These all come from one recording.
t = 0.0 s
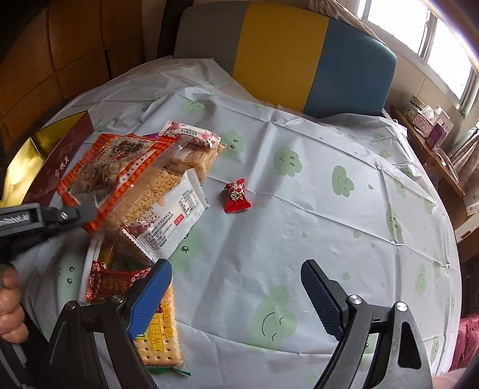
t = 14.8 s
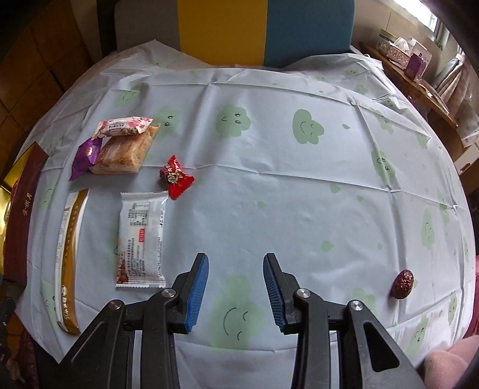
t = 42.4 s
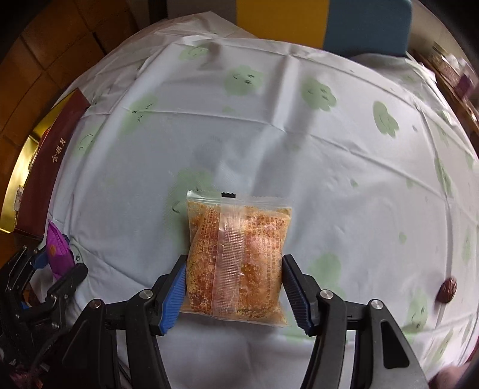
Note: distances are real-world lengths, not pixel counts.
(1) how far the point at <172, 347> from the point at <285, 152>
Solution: 7.2 inches
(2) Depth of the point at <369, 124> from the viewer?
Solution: 6.0 inches
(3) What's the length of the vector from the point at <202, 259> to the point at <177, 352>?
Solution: 3.2 inches
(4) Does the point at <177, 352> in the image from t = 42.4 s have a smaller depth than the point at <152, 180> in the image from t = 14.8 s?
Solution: yes
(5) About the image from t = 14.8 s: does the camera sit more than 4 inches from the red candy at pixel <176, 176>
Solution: yes
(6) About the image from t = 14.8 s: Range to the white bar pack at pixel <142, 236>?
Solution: 5.7 inches
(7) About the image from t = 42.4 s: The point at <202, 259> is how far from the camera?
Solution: 4.1 inches
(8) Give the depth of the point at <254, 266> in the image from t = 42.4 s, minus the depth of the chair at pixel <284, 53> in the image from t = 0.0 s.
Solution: -18.2 inches
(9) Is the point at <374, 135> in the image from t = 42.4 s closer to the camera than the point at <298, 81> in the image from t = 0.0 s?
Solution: yes
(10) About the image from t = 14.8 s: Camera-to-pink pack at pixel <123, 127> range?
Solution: 6.5 inches
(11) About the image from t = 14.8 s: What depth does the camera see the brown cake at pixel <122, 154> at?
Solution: 6.5 inches
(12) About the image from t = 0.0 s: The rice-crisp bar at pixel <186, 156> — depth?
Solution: 8.3 inches
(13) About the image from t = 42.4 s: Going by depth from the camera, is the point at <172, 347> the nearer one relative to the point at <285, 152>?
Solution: yes
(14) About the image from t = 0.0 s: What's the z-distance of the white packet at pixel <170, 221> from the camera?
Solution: 6.2 inches
